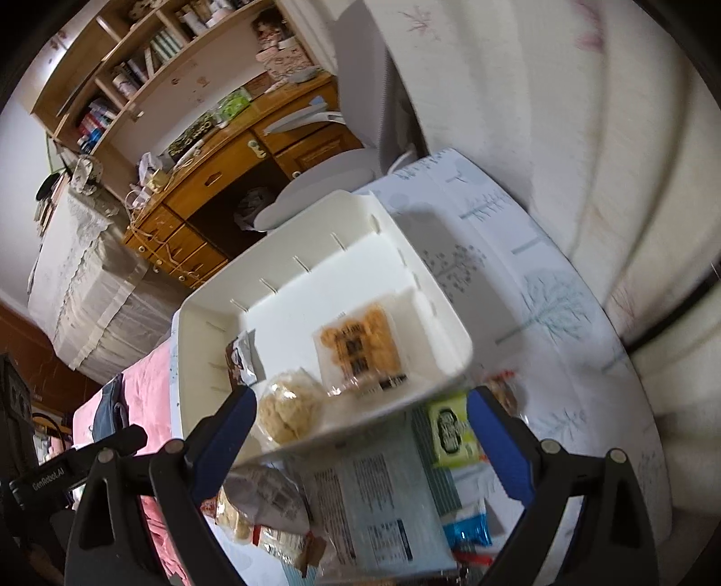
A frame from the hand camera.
### Which is nearest the camera out of the spot at pixel <184, 463> and the spot at pixel <165, 153>?
The spot at pixel <184, 463>.

### Find the real distance, not the image one, between the spot at pixel <184, 463> and the spot at pixel <593, 332>. Report lengths in inches. No need to be exact.
13 in.

### Quick one: depth of the spot at pixel <305, 154> in inches? No need to be exact.
37 in.

### depth check: the spot at pixel <161, 304> beyond the spot at pixel <528, 180>? Return a boolean.
True

### Roughly how far is the spot at pixel <528, 180> from the spot at pixel <165, 153> in the actual scene in inches? No need to be exact.
60 in.

### Depth estimate for the spot at pixel <593, 332>, please. Report lengths in inches. No need to be exact.
8 in.

### The spot at pixel <185, 380>: less than 6 in from camera? Return a boolean.
False

